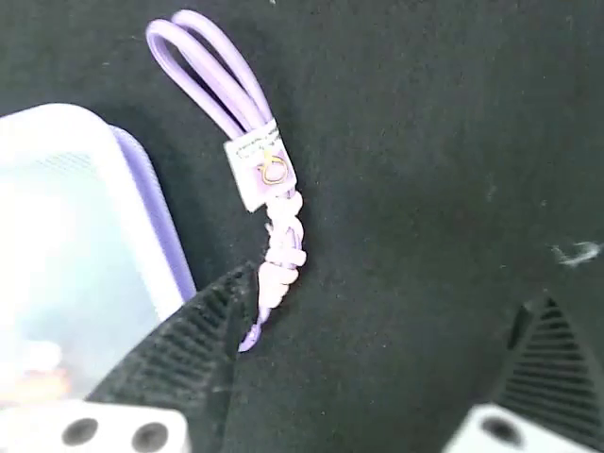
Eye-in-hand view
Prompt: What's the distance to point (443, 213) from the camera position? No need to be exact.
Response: 8 inches.

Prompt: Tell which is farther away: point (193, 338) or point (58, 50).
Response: Point (58, 50).

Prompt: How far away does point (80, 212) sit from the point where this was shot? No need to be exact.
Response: 7 inches.

